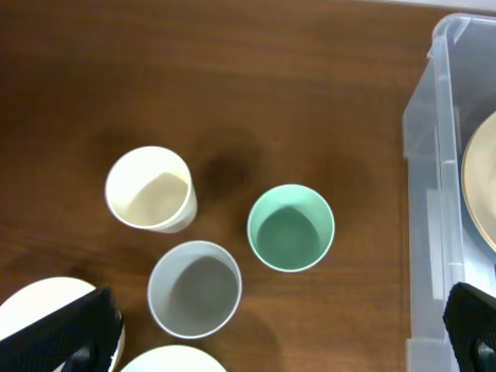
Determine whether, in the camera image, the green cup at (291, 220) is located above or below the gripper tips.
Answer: above
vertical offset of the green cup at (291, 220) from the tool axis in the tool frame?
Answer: down by 0.133 metres
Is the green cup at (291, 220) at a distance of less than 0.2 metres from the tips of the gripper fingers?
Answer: nope
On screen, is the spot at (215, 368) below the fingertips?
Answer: yep
